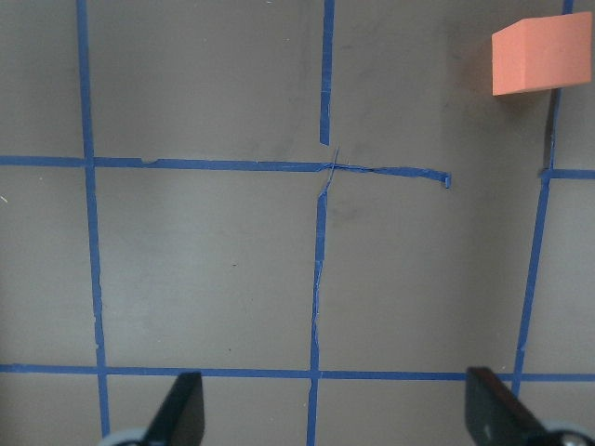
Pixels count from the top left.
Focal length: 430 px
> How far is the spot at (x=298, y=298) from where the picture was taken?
The distance between the camera and the spot at (x=298, y=298) comes out to 483 millimeters.
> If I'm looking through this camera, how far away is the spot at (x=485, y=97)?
The estimated depth of the spot at (x=485, y=97) from the camera is 442 millimeters.
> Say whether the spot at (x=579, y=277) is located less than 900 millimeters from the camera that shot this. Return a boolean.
true
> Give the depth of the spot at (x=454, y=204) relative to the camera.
The depth of the spot at (x=454, y=204) is 464 millimeters.
